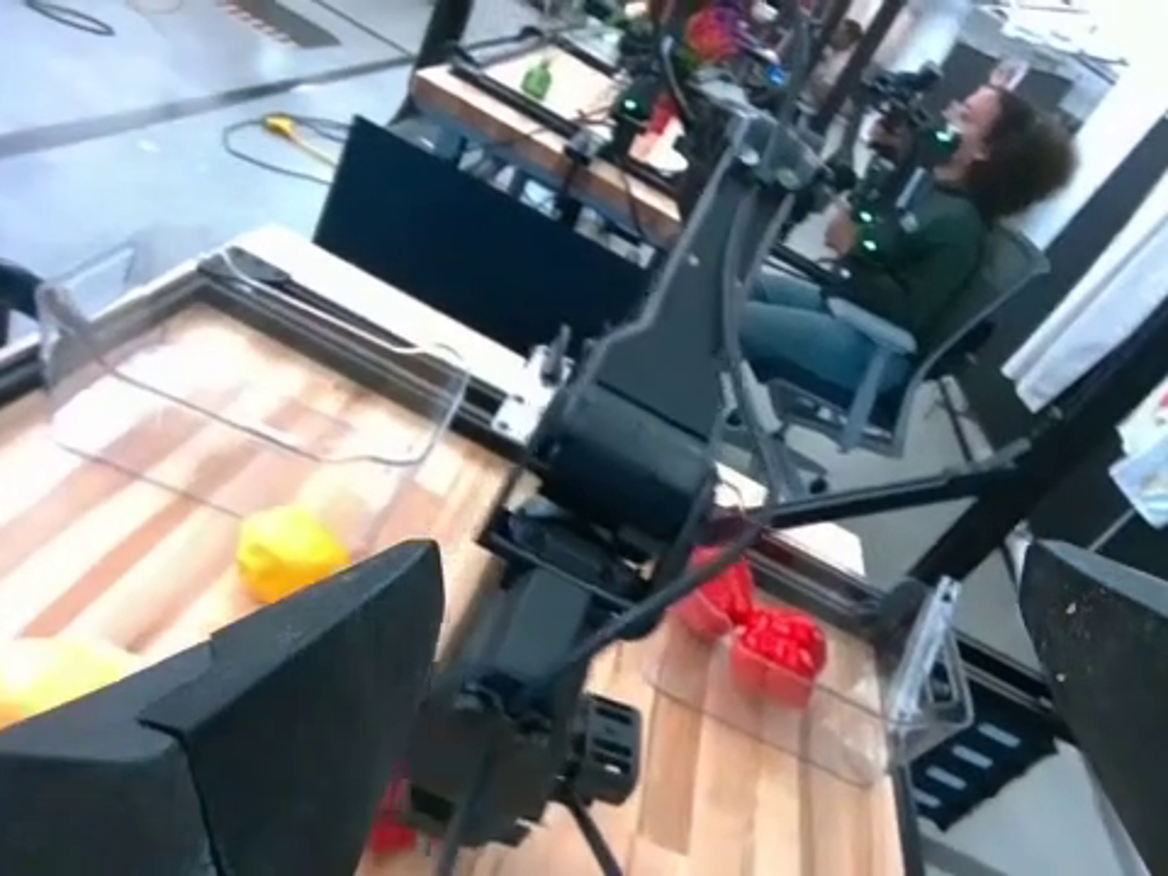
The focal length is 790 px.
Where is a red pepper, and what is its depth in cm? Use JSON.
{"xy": [779, 643], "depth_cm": 62.0}
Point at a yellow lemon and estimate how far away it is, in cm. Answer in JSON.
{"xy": [293, 551], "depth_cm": 50.0}
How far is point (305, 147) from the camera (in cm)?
302.0
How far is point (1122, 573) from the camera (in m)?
0.093
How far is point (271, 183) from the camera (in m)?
2.714
